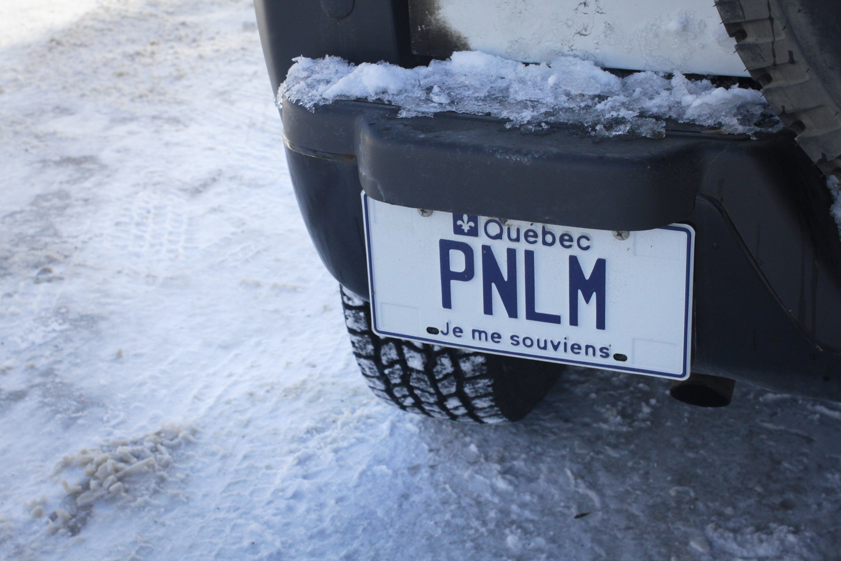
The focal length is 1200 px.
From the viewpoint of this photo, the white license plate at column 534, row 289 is 1.066 m away.
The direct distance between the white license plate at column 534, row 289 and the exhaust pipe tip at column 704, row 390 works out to 0.267 m.
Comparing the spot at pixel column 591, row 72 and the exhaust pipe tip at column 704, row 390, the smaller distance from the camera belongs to the spot at pixel column 591, row 72.
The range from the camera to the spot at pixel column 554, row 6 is 1.049 m.
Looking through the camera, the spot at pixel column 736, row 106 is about 0.987 m away.
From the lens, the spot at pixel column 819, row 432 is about 1.399 m away.
